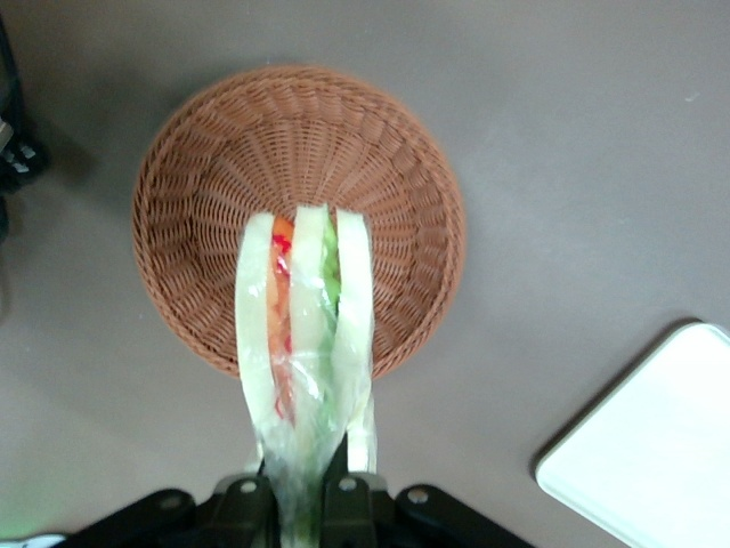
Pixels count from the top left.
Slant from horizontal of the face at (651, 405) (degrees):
3°
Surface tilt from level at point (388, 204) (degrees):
6°
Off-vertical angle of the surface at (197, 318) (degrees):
33°
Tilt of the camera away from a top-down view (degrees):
17°
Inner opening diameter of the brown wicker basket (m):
0.266 m
